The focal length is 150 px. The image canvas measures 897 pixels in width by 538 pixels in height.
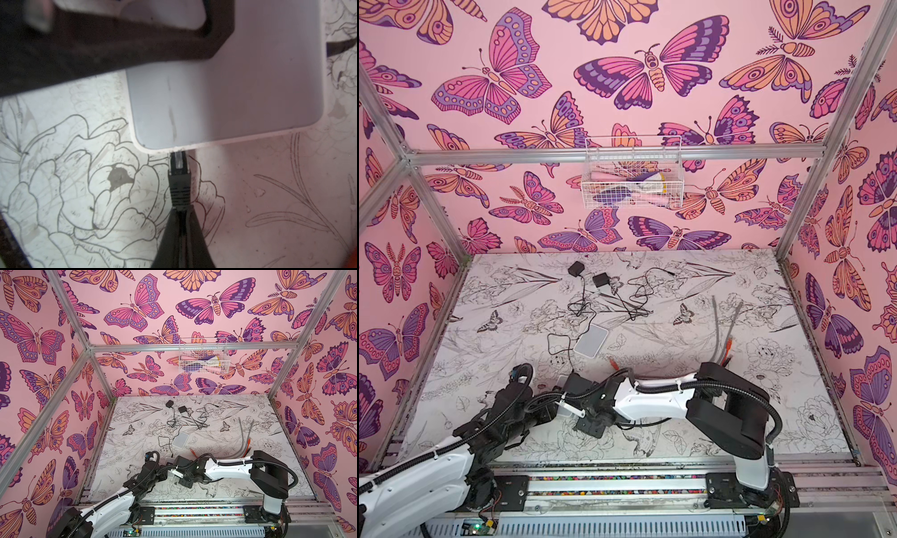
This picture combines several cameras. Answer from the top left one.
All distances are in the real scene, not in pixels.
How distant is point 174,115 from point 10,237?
0.127 meters

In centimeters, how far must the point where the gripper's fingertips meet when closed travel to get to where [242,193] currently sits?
4.5

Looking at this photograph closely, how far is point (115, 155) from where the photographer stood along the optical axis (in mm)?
95

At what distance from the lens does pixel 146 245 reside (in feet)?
0.337

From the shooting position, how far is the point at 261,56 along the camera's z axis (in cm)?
7.3

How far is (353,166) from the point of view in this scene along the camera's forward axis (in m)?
0.107

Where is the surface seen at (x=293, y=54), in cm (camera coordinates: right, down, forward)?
(5.9, -3.9, 7.6)

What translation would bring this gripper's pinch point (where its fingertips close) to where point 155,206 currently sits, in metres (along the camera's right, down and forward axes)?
(-0.016, -0.004, 0.005)

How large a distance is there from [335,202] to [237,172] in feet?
0.259

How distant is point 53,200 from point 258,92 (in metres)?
0.133

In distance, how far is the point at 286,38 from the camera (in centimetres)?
7.4

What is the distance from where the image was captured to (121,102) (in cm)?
9.2

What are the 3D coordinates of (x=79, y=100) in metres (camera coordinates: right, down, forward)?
(-0.059, -0.019, 0.091)

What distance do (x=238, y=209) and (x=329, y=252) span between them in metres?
0.081

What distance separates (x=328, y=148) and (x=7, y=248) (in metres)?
0.221

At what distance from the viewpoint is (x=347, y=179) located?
10.8 cm

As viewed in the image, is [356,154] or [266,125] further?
[356,154]

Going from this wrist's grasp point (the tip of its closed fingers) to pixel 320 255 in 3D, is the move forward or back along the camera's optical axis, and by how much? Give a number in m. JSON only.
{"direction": "forward", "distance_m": 0.017}

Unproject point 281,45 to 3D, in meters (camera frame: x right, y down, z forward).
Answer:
(0.052, -0.042, 0.074)

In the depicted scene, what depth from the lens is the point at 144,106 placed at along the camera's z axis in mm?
72

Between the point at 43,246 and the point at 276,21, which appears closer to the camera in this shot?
the point at 276,21

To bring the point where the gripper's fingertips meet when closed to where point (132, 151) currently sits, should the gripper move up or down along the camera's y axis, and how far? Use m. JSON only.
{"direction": "up", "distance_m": 0.038}

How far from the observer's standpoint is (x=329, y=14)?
0.309ft

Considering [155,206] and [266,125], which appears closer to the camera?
[266,125]

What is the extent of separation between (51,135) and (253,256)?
15.4 centimetres
